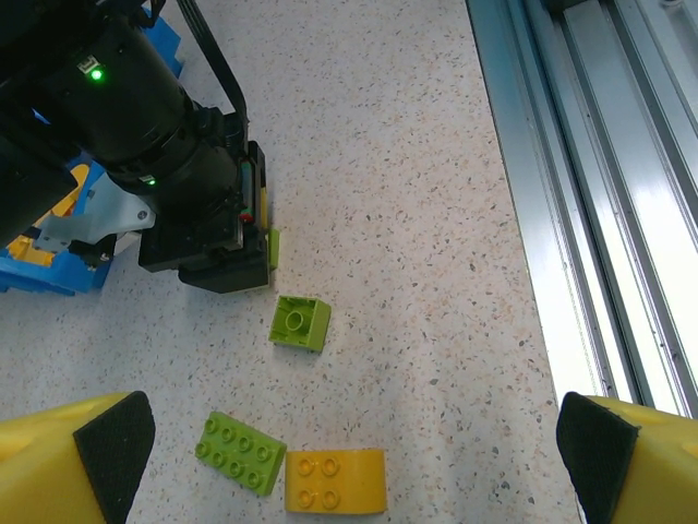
Prompt: In three-dimensional space, how far apart are the orange lego at (335, 480) and the small square green lego at (300, 323) (m)?
Response: roughly 0.095 meters

Prompt: The green two-by-four lego at (241, 452) from pixel (240, 119), distance (m)?
Response: I get 0.216 meters.

Prompt: The small square green lego at (300, 323) is how far from the camera (m)?
Response: Roughly 0.277 meters from the viewpoint.

Prompt: What's the distance from my viewpoint to the green two-by-four lego at (241, 452) (m)?
Response: It's about 0.276 meters away.

Prompt: Could you check which is nearer to the camera, the orange lego at (335, 480) or pixel (474, 63)?
Response: That would be the orange lego at (335, 480).

Prompt: Is pixel (537, 459) or pixel (240, 119) the nearer one?
Response: Pixel (537, 459) is the nearer one.

Prompt: How far apart are pixel (696, 405) and pixel (474, 63) in real space, point to point (m)?
Response: Somewhere around 0.256 meters.

